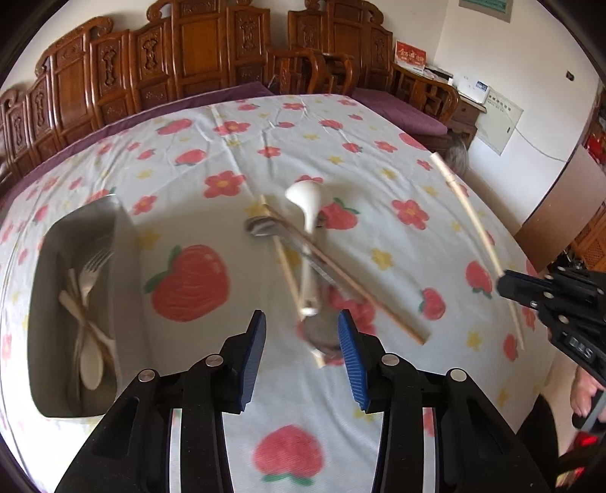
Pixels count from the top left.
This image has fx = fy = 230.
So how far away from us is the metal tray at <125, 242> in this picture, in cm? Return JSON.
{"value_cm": 16.5}
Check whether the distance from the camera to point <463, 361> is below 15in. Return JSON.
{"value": true}
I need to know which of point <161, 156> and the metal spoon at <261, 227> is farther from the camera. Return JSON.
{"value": "point <161, 156>"}
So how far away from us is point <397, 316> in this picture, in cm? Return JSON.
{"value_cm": 19.2}
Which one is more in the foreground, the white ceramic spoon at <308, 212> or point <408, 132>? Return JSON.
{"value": "white ceramic spoon at <308, 212>"}
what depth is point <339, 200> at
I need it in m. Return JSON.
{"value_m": 0.270}
